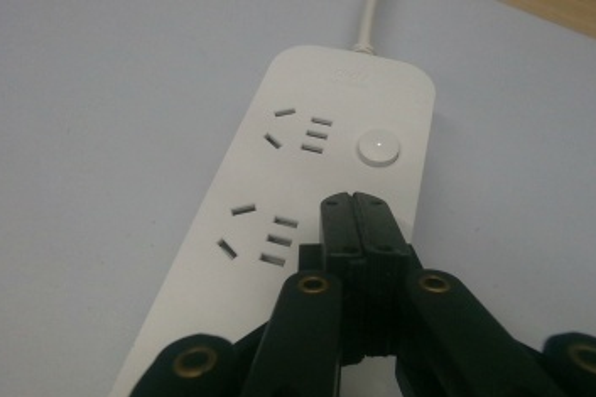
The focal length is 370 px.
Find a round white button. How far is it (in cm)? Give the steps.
Pixel: (379, 147)
Edge pixels: (358, 147), (399, 147)
Size in pixels = 399 - 358 = 41 px
Actual size ≈ 1.4 cm
Depth = focal length * actual size / size in pixels = 370 * 1.4 / 41 = 12.6 cm
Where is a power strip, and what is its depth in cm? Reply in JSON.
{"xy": [291, 184], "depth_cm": 12.0}
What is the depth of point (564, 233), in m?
0.147
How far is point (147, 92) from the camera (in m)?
0.183
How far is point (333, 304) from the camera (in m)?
0.065
